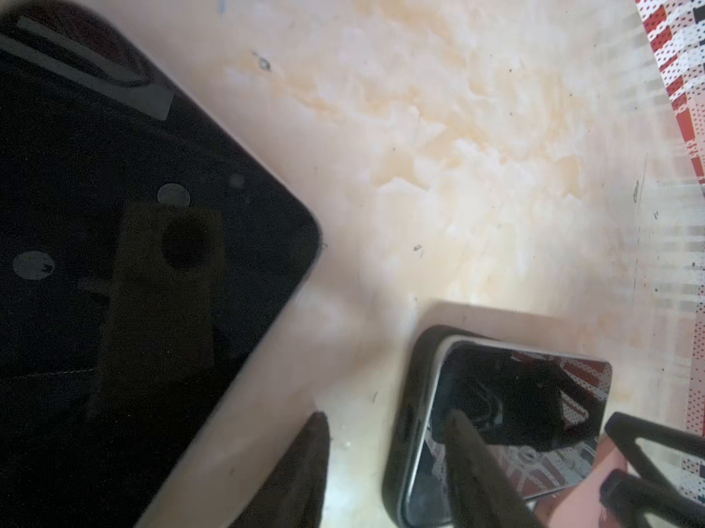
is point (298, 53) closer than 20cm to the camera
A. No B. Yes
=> B
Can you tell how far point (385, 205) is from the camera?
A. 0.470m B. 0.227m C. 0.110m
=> C
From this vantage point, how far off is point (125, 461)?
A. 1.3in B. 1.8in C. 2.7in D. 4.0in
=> C
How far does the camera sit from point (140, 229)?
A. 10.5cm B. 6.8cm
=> B
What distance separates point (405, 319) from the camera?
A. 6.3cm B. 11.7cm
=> B
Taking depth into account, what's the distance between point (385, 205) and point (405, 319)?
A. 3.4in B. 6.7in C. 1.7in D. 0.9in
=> C
